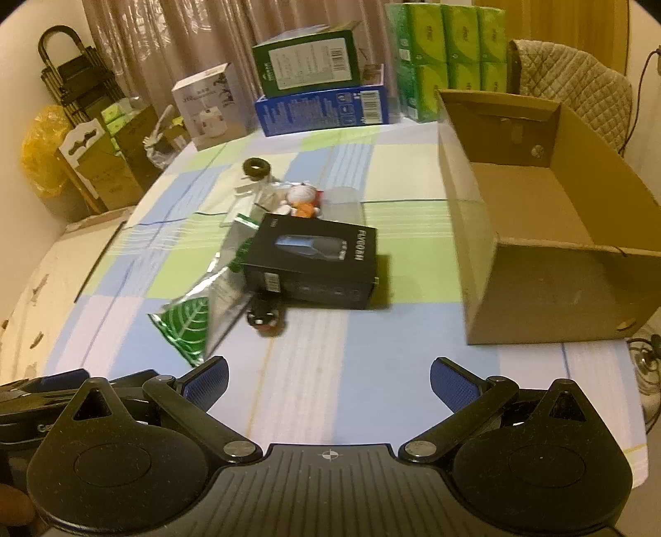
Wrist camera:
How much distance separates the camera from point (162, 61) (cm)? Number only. 121.9
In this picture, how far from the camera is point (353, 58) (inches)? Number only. 18.3
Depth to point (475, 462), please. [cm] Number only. 4.9
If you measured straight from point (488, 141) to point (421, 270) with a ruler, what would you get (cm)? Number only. 26.8
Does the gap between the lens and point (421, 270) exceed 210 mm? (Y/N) Y.
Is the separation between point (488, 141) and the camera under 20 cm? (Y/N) N.
